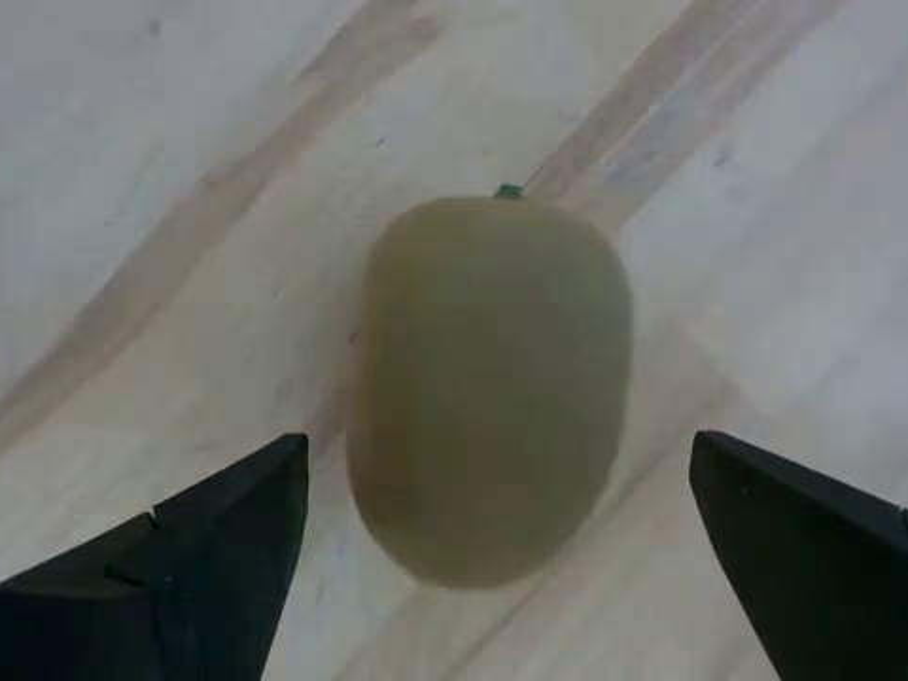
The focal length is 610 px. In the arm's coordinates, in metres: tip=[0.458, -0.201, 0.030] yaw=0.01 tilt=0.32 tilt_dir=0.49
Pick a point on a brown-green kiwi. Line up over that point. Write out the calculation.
Brown-green kiwi: pixel (490, 384)
Spot straight below the gripper: (498, 453)
Gap right in the image ≈ -0.008 m
Gap up in the image ≈ 0.017 m
Image right, in the arm's axes = (cos(yaw), sin(yaw)) = (cos(0.01), sin(0.01)) = (1.000, 0.010)
Image up, in the arm's axes = (-sin(yaw), cos(yaw)) = (-0.010, 1.000)
Move = gap right × image right + gap up × image up = -0.008 × (1.000, 0.010) + 0.017 × (-0.010, 1.000) = (-0.008, 0.017) m
New position = tip + move = (0.458, -0.201) + (-0.008, 0.017) = (0.450, -0.184) m
Length of the move = √((-0.008)² + 0.017²) = 0.019 m
Lined up before moving (within 0.02 m)? 0.019 < 0.02, so yes
